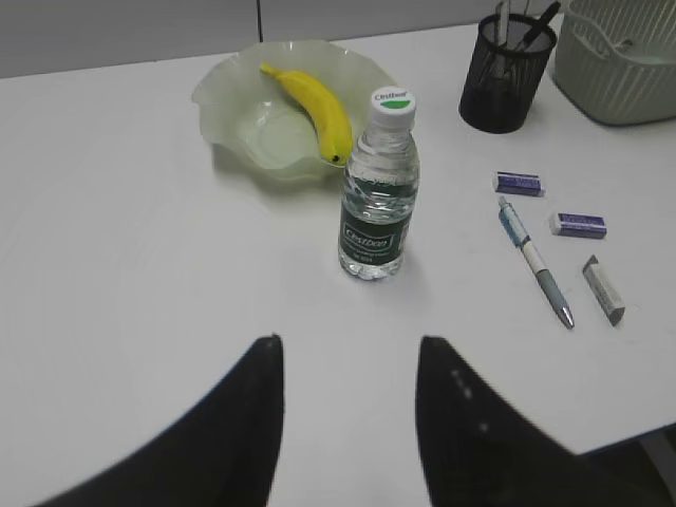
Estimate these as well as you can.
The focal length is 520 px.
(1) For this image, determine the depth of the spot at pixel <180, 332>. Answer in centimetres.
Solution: About 41.6 centimetres
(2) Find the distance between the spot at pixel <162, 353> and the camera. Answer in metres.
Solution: About 0.404 metres
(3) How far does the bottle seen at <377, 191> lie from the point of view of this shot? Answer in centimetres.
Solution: About 37.5 centimetres
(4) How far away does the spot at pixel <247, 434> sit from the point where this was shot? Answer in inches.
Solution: About 3.3 inches
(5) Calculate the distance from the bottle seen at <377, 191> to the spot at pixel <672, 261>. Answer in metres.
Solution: About 0.309 metres
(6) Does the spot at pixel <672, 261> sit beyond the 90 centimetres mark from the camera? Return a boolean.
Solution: False
